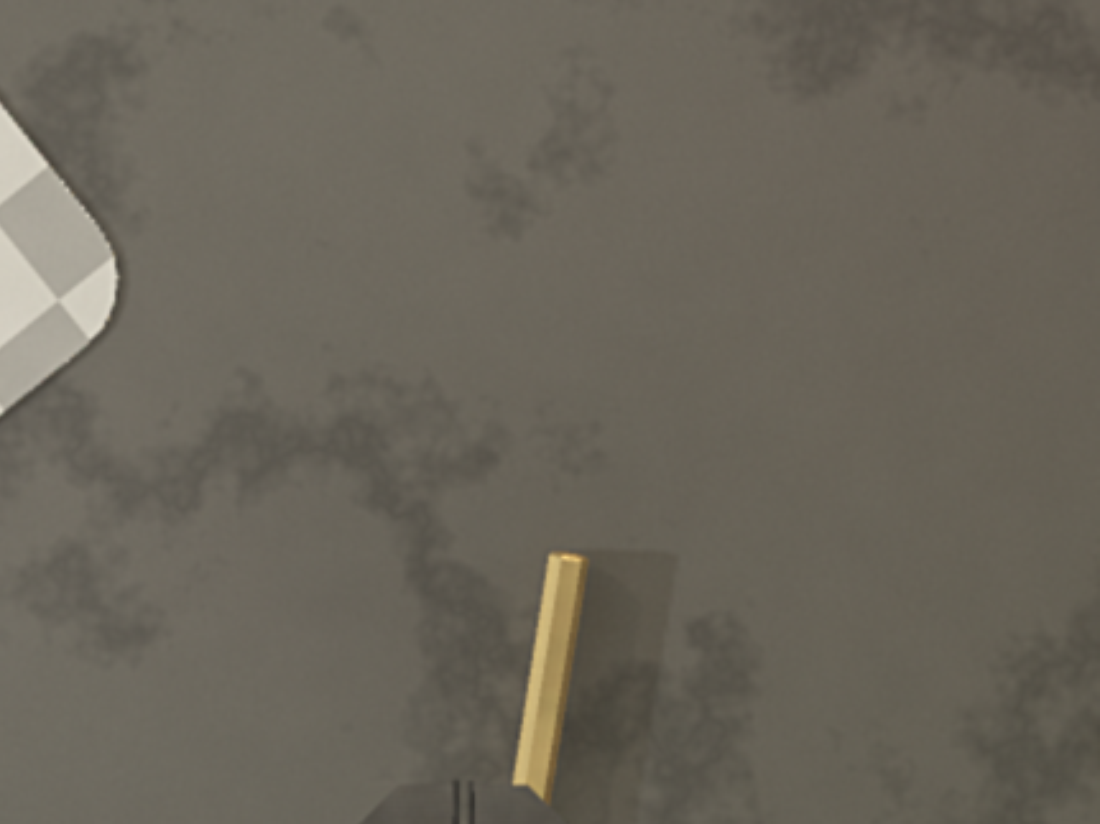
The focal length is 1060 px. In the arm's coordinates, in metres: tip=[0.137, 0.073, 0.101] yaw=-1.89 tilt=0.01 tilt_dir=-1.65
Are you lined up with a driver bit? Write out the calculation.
Driver bit: at (550, 672)
Spot straight below the gripper: (460, 731)
Gap right in the picture ≈ 0.012 m
Gap up in the picture ≈ 0.009 m
Picture right, in the arm's axes = (cos(yaw), sin(yaw)) = (cos(-1.89), sin(-1.89)) = (-0.314, -0.949)
Picture up, in the arm's axes = (-sin(yaw), cos(yaw)) = (0.949, -0.314)
Move = gap right · picture right + gap up · picture up = 0.012 · (-0.314, -0.949) + 0.009 · (0.949, -0.314) = (0.005, -0.014) m
New position = tip + move = (0.137, 0.073) + (0.005, -0.014) = (0.142, 0.059) m
Distance to move = √(0.005² + (-0.014)²) = 0.015 m
Lined up (within 0.02 m)? 0.015 < 0.02, so yes
